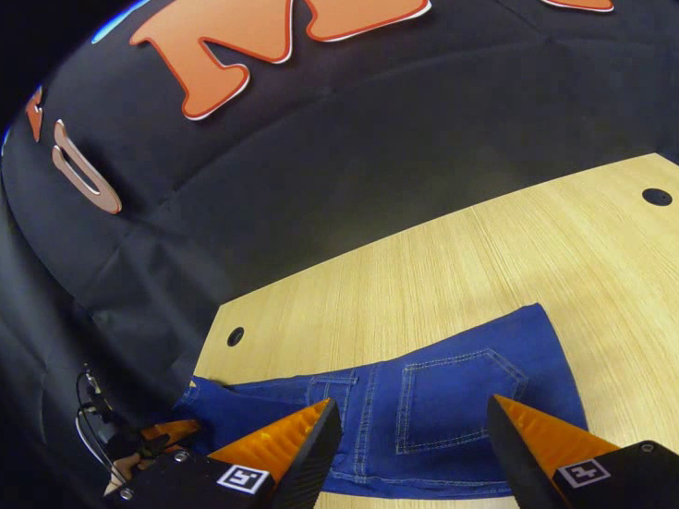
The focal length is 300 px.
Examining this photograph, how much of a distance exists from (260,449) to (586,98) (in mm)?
581

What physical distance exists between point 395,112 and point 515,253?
0.286 m

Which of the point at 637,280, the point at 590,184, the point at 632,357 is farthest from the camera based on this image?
the point at 590,184

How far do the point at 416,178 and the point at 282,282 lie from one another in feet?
1.315

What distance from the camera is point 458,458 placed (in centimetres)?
17.0

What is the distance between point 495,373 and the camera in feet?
0.711

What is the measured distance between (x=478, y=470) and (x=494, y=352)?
0.427ft

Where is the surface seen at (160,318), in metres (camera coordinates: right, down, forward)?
(-0.522, 0.183, 0.708)

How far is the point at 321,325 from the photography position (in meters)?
0.486

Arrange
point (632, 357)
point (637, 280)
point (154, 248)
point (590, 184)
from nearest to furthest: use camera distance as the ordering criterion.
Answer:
point (632, 357)
point (637, 280)
point (590, 184)
point (154, 248)

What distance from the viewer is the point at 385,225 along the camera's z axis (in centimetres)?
54.9

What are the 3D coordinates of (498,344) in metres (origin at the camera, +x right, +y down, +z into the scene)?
(0.150, 0.098, 0.242)

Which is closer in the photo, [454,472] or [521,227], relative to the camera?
[454,472]

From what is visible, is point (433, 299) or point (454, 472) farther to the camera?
point (433, 299)

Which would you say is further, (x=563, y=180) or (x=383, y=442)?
(x=563, y=180)

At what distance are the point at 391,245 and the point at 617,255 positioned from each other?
0.389 metres

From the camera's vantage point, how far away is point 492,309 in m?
0.320

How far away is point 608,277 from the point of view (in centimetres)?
24.2

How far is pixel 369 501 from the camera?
0.207m

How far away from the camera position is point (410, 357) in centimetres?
30.0

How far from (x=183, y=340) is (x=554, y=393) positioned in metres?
0.886

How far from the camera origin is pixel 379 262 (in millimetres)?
529

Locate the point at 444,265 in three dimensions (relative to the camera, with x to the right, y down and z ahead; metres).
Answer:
(0.159, 0.018, 0.428)
